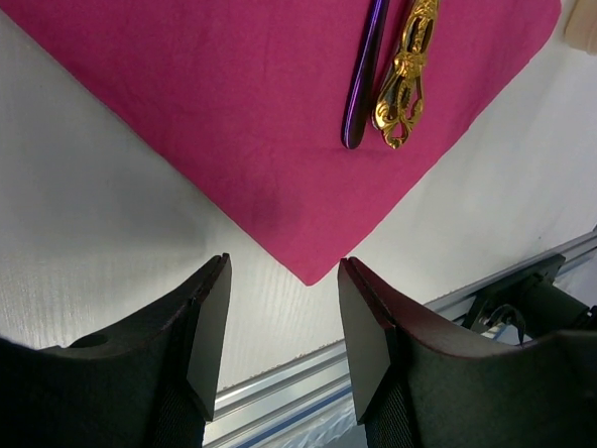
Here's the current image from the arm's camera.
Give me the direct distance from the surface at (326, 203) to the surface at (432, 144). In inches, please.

My estimate is 2.8 inches.

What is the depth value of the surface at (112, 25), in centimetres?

Maybe 9.6 centimetres.

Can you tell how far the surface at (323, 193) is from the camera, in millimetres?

Maybe 175 millimetres.

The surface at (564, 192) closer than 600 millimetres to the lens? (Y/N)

Y

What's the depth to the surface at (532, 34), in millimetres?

It's 209 millimetres away.

